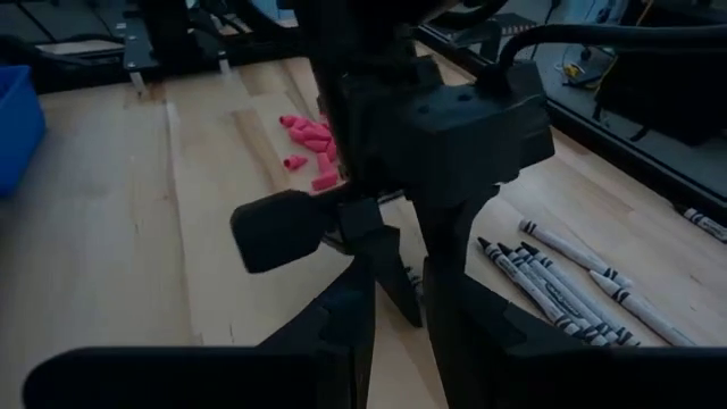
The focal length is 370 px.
[request] If I nudge the grey crayon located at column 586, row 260 horizontally to decrease its separation from the gripper, does it move right or left?
[reply] left
[request] Relative to the grey crayon, is a rightward gripper move in the camera view a move away from or toward it?
[reply] toward
[request] Measured horizontally, which side edge of the photo is a longer distance from the blue tray located at column 21, row 113: right or left?
[reply] right
